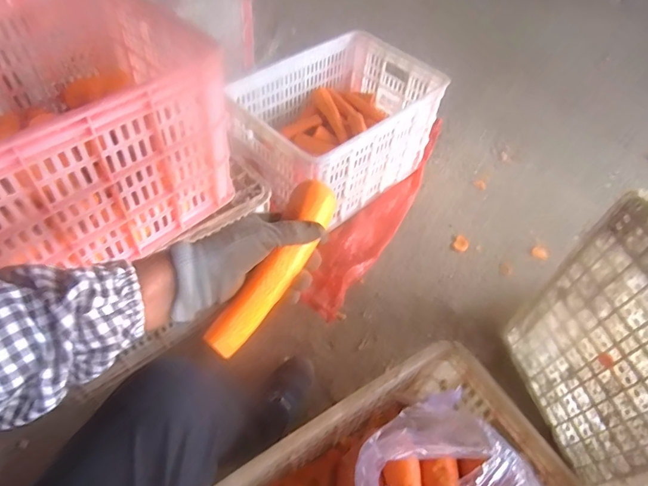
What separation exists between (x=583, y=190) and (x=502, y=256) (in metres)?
0.35

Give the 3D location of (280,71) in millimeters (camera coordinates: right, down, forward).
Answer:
(-109, -426, 1061)

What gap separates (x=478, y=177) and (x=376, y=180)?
0.35 m

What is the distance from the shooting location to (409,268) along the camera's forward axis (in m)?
1.04

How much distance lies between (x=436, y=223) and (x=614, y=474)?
643 millimetres

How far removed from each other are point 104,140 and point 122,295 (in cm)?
26.9

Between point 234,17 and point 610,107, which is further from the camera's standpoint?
point 610,107

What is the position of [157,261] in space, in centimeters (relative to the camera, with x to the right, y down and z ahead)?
(-13.5, 1.5, 34.7)

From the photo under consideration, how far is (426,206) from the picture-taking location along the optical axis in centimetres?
116.6

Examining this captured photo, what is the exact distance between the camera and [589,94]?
5.028 feet

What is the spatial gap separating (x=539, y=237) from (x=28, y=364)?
1140 mm

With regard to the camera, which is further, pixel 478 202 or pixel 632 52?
pixel 632 52

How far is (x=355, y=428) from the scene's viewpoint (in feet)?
2.37

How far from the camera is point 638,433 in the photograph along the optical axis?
0.65 meters

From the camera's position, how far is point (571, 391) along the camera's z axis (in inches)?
30.52

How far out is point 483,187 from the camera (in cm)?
122.5

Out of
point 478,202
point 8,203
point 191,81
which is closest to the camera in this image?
point 8,203

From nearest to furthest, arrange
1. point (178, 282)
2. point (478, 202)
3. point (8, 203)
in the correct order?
point (178, 282)
point (8, 203)
point (478, 202)

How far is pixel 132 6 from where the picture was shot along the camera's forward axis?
0.65 metres

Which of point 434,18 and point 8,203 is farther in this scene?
point 434,18

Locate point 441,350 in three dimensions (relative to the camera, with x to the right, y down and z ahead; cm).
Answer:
(17.4, 16.0, 63.3)

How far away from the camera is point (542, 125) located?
1.36 meters

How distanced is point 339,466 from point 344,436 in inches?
1.89
